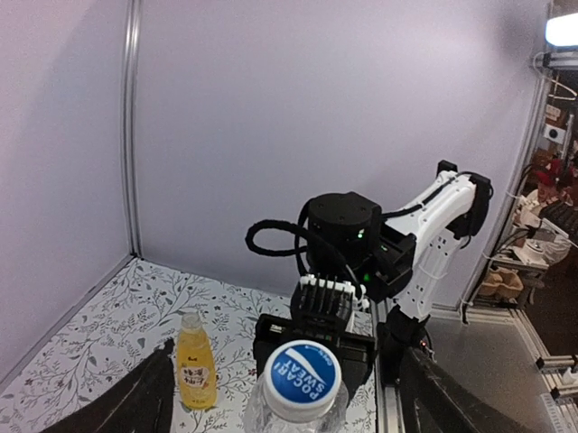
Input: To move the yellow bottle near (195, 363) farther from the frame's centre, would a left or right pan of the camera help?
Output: right
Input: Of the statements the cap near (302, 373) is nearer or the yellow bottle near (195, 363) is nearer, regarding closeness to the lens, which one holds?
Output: the cap is nearer
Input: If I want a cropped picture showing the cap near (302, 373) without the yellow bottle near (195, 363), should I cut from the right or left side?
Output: left
